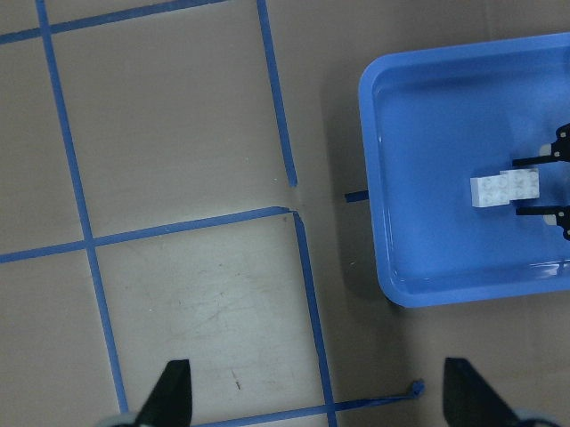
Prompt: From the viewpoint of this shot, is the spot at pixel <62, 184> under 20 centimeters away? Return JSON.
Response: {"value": false}

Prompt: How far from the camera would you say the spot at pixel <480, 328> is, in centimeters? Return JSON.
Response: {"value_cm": 47.6}

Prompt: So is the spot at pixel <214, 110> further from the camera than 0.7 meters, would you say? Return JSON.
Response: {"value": false}

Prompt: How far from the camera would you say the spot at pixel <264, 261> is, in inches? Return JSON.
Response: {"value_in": 18.7}

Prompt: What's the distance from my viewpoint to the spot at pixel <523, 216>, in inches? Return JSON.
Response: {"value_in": 18.2}

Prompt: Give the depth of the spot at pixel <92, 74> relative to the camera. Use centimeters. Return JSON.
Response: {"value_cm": 46.2}

